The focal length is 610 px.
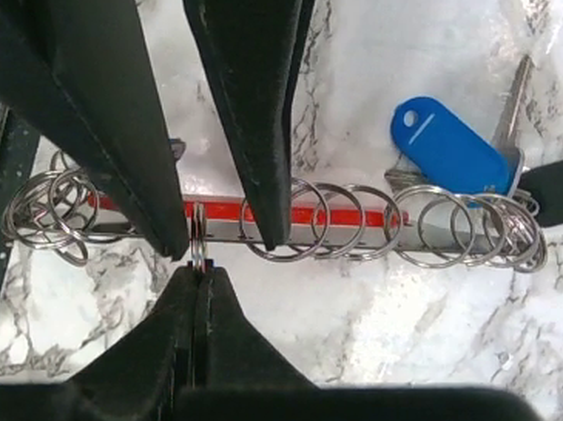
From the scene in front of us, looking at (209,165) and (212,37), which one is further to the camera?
(209,165)

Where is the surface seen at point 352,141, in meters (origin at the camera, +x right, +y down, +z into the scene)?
(0.027, -0.027, 0.237)

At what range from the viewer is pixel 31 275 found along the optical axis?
27.7 centimetres

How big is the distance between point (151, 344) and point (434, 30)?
17.3cm

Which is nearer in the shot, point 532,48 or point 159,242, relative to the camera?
point 159,242

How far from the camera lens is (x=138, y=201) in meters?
0.115

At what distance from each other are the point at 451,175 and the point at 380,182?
34mm

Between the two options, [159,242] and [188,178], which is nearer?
[159,242]

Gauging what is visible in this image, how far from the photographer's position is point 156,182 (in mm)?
124

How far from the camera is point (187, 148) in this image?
0.250 meters

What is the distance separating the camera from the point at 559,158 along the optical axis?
8.87 inches

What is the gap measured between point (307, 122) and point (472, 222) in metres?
0.077

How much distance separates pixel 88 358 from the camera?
0.920 ft

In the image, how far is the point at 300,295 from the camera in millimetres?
254

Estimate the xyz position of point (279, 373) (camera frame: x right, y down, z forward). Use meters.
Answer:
(0.000, 0.022, 0.084)

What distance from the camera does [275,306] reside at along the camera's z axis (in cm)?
25.7

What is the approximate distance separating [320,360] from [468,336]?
6.0cm

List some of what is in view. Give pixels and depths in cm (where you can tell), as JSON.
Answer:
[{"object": "blue key", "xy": [448, 147], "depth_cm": 21.0}, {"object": "keyring", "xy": [340, 213]}]
